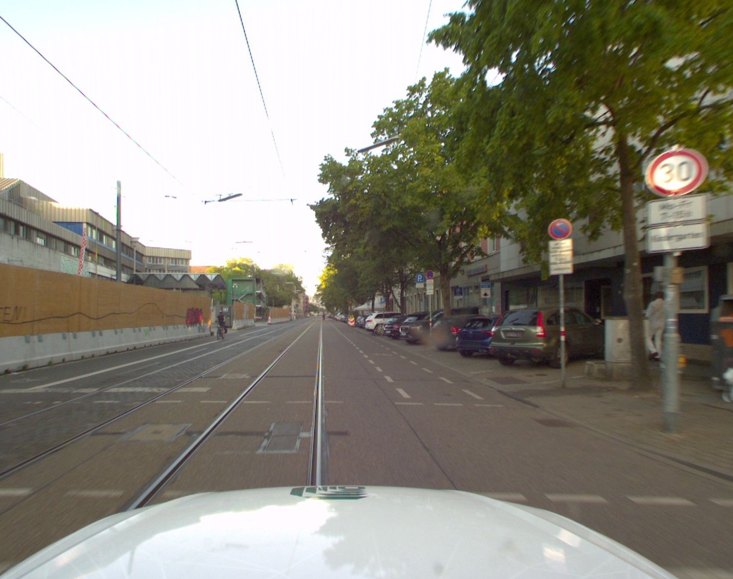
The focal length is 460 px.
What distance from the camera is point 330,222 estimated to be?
78.1 ft

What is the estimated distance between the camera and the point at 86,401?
7.71m

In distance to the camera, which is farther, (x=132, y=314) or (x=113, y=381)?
(x=132, y=314)

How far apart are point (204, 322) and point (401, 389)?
89.1ft

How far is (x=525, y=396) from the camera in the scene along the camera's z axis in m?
9.19

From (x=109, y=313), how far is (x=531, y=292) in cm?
2205

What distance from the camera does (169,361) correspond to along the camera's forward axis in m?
14.7

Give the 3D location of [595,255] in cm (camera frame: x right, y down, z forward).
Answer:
(732, -105, 1586)

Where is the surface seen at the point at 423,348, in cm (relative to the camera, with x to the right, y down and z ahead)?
(244, 262, 2078)

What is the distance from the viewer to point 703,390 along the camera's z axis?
8.96 meters

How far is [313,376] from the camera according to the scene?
11.3 m

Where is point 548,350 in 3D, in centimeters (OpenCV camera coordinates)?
(466, 158, 1242)

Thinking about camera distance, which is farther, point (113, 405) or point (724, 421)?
point (113, 405)

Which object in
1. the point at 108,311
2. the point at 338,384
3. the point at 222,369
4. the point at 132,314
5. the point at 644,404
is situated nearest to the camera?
the point at 644,404

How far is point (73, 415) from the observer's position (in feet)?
21.4

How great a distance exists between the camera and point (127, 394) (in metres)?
8.22

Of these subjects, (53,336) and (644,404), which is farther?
(53,336)

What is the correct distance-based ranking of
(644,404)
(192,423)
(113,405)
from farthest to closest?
(644,404) > (113,405) > (192,423)

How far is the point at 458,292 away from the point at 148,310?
21960 mm

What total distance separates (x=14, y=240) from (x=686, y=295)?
50.0 metres

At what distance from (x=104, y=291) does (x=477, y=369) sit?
14574mm

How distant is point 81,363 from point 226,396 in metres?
9.28

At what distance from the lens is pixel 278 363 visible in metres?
14.3
